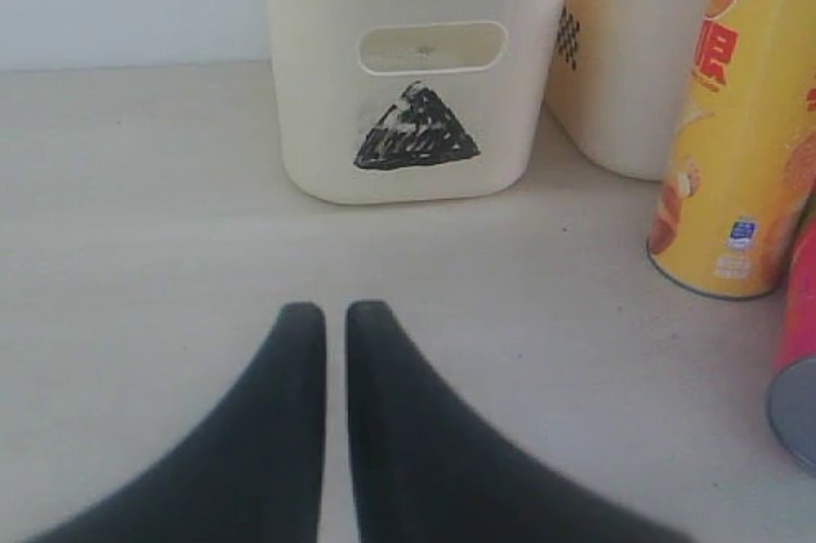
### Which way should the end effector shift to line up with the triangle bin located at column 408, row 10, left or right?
The triangle bin located at column 408, row 10? right.

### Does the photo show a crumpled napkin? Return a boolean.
false

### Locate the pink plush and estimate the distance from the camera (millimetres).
I can't spot any pink plush.

